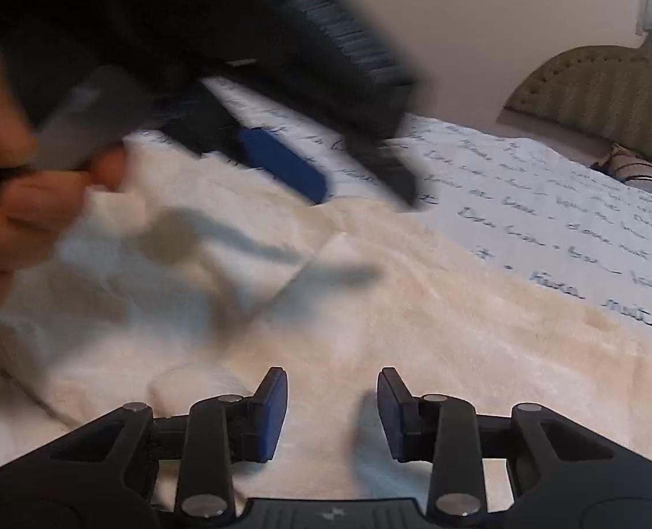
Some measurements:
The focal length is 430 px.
Estimate the distance from the camera to the fleecy cream pants near (482, 329). Measure in centimeters. A rough figure will do. Answer in a sentence. The fleecy cream pants near (482, 329) lie at roughly 20 centimeters from the camera.
Need the farther of the spot at pixel (410, 415) and the bed near (597, 249) from the camera. Answer in a sentence. Between the spot at pixel (410, 415) and the bed near (597, 249), the greater distance from the camera belongs to the bed near (597, 249).
how far away is the fleecy cream pants near (482, 329) from the spot at pixel (431, 136)
Measure in centimeters. A rough figure will do. Answer in a sentence. The fleecy cream pants near (482, 329) lie at a distance from the spot at pixel (431, 136) of about 46 centimeters.
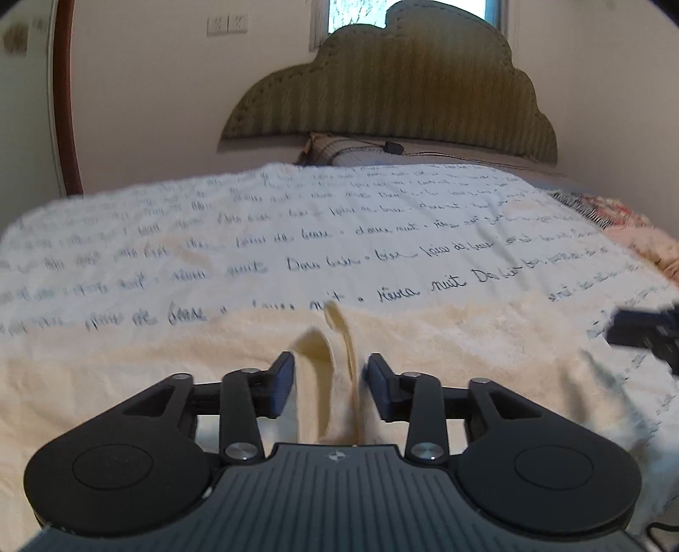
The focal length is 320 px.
Estimate the distance from the camera to the green padded headboard near (395, 94). Measure in centimeters. A rough figure will do. Answer in a sentence. The green padded headboard near (395, 94) lies at roughly 127 centimeters from the camera.
Need the farther of the spot at pixel (225, 267) and the spot at pixel (337, 95) from the camera. Answer in a sentence. Between the spot at pixel (225, 267) and the spot at pixel (337, 95), the greater distance from the camera belongs to the spot at pixel (337, 95).
how far away is the green padded headboard near (395, 94) from the pillow near (348, 149)
Measure in centimeters. A rough figure will do. Answer in a sentence. The green padded headboard near (395, 94) lies at a distance from the pillow near (348, 149) of about 51 centimeters.
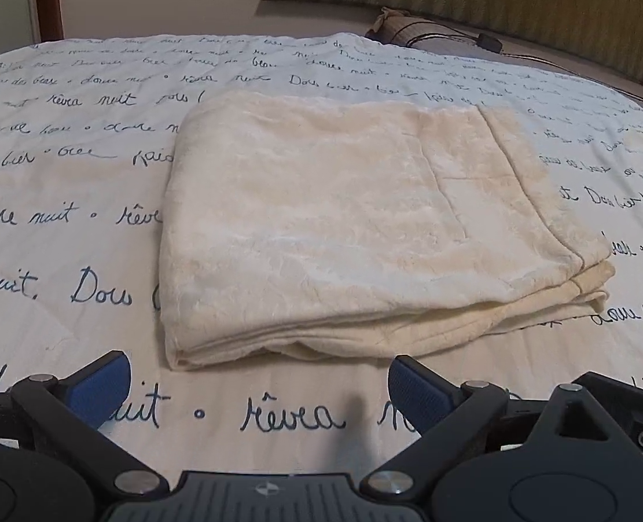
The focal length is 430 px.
Estimate the distance from the camera to the cream pants near (346, 221). Measure in centimeters. A rough figure will do. Answer in a sentence. The cream pants near (346, 221) lie at roughly 24 centimeters from the camera.
Need the farther of the spot at pixel (410, 49) and the spot at pixel (405, 217) from the camera. Answer in a sentence. Between the spot at pixel (410, 49) and the spot at pixel (405, 217), the greater distance from the camera belongs to the spot at pixel (410, 49).
how far away is the spot at pixel (405, 217) from the cream pants near (346, 221)
Measure in centimeters. A rough figure will do. Answer in a sentence. The spot at pixel (405, 217) lies at a distance from the cream pants near (346, 221) of about 4 centimeters.
